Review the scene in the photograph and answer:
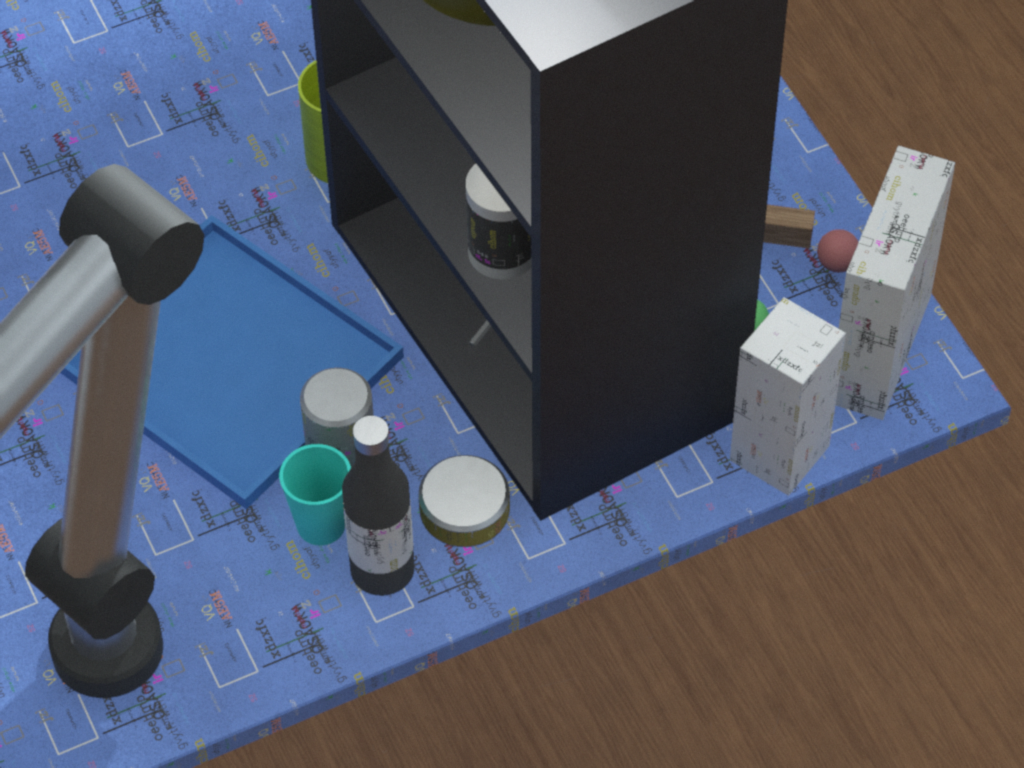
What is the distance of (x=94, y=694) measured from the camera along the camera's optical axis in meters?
2.688

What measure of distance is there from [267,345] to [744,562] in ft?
2.848

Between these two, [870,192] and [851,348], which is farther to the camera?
[870,192]

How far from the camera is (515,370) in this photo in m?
2.879

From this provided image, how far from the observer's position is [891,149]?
391.7 cm

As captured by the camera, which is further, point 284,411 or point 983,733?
point 983,733

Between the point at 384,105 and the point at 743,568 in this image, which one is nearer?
the point at 384,105

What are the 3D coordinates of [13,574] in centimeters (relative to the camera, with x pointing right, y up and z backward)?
(-46.2, -17.6, -277.1)

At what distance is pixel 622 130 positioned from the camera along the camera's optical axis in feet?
7.824

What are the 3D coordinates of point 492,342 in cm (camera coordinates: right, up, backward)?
(-1.9, 4.0, -289.7)

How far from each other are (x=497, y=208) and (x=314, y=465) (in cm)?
33.0

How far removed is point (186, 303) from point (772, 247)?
1.913ft

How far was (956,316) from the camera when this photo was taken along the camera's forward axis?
3.765m

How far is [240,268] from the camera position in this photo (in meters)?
2.964

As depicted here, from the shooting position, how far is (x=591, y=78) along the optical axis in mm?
2308

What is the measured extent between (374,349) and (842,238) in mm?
471

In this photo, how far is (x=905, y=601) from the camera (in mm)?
3532
